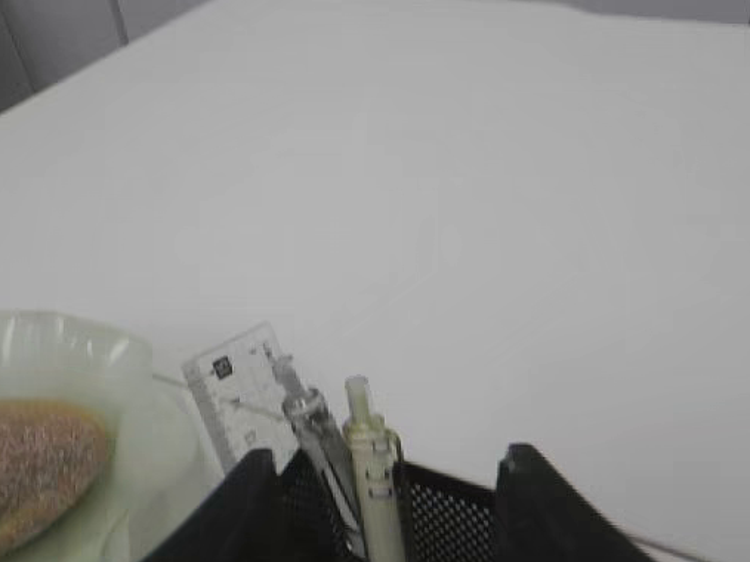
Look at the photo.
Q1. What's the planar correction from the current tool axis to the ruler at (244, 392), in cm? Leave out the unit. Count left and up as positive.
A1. [3.5, -2.1]

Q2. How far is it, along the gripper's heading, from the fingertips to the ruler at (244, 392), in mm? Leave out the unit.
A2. 61

